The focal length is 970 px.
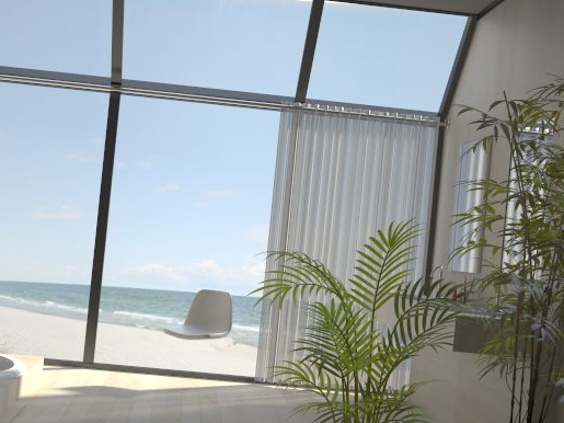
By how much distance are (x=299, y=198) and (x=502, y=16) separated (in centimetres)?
194

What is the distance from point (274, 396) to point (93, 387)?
1.25 m

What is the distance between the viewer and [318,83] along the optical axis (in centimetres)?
1754

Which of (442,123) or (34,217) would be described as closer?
(442,123)

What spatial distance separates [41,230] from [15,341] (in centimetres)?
198

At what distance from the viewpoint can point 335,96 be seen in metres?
17.5

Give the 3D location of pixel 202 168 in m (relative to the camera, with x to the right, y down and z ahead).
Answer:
(-1.45, -0.78, 17.47)

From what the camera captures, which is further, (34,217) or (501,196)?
(34,217)

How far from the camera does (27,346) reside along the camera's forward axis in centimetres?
1682

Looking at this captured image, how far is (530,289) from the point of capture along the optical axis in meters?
3.34

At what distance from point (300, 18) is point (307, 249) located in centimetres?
1108

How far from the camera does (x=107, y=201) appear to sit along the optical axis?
713cm

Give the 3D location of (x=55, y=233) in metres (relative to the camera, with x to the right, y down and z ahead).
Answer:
(-4.01, 0.40, 16.98)

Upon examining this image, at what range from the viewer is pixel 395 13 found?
17.5 meters

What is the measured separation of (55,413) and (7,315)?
39.5 feet

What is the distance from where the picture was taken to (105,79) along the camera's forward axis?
23.5 feet

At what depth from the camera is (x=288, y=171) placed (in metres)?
7.18

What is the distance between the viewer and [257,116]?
17552mm

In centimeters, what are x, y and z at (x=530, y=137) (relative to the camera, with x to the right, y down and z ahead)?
(139, -41, 551)

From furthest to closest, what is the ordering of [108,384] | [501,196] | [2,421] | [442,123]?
[442,123], [108,384], [501,196], [2,421]

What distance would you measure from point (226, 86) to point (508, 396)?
13.1m

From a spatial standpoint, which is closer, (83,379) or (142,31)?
(83,379)

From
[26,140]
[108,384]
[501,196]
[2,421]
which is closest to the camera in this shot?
[2,421]
